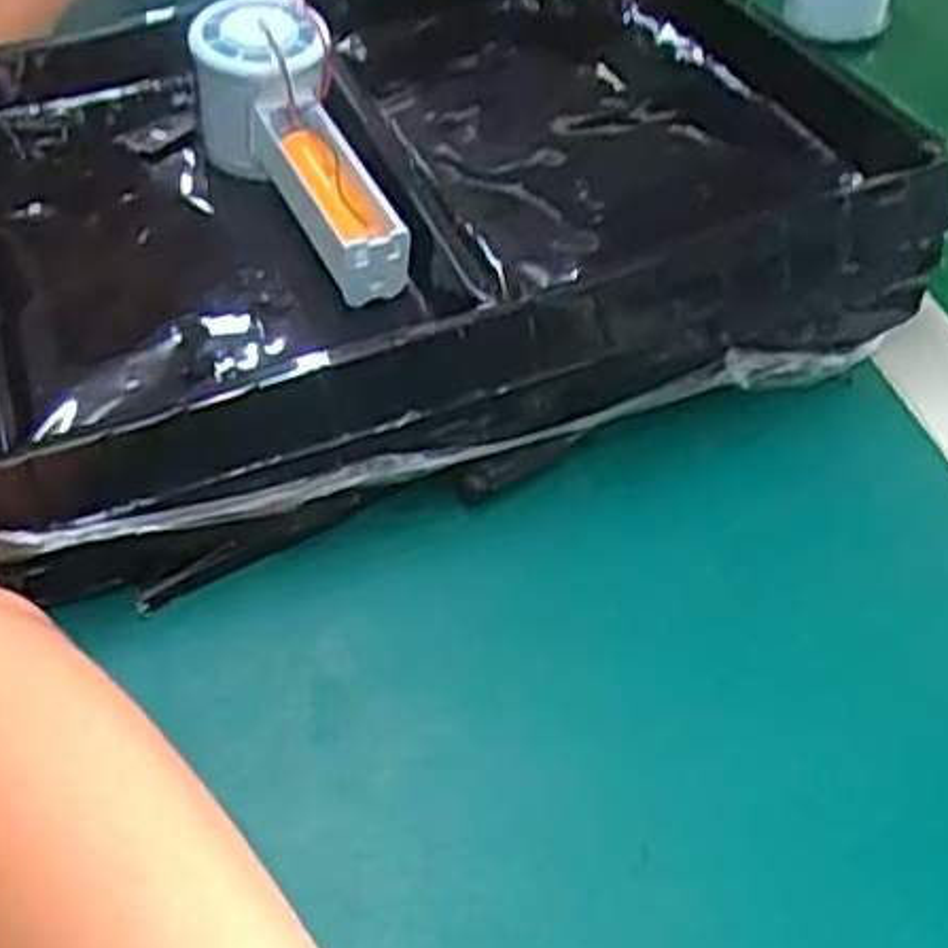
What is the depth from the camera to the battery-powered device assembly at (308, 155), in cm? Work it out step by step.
Edge pixels: (229, 0), (353, 308)
Actual size across the line of sight ≈ 13.6 cm
Size in the image = √((353 - 229)² + (308 - 0)²) = 332 px
Focal length ≈ 1230 px
Distance = focal length × actual size / size in the image = 1230 × 13.6 / 332 = 50.4 cm
